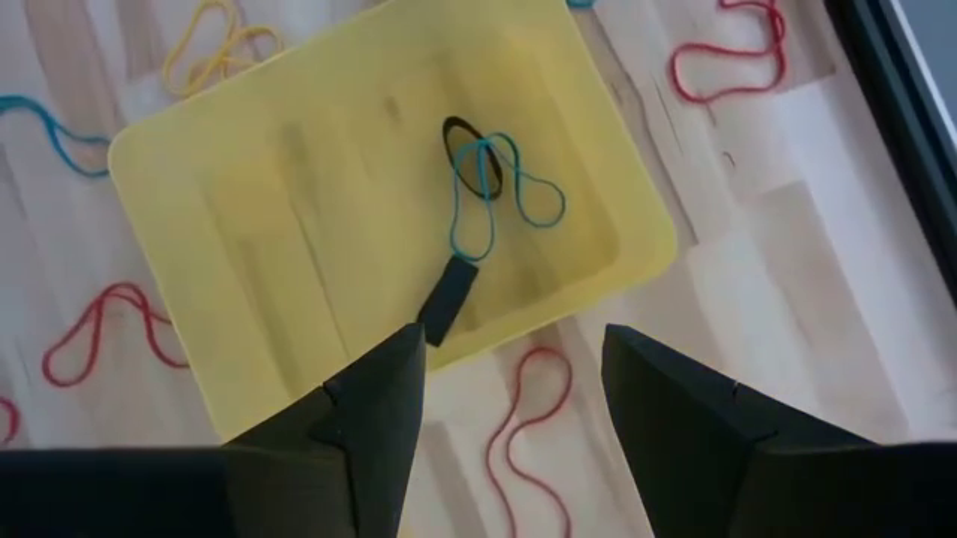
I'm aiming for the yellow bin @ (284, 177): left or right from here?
left
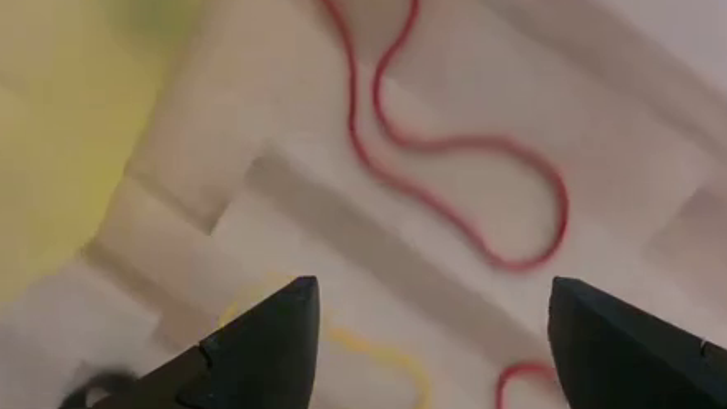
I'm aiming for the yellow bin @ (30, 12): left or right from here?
left
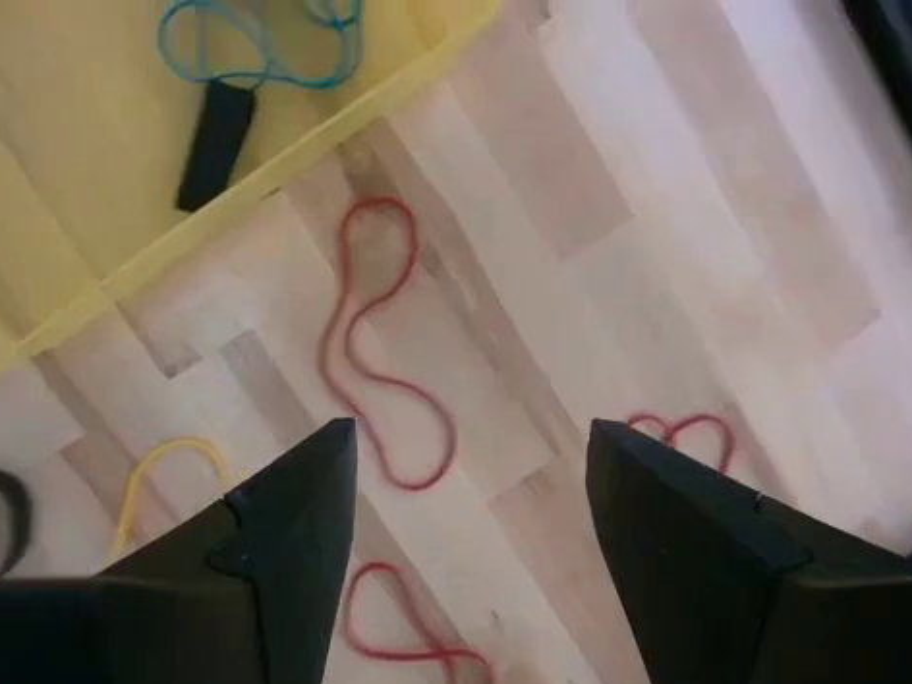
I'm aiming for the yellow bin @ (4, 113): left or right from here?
left
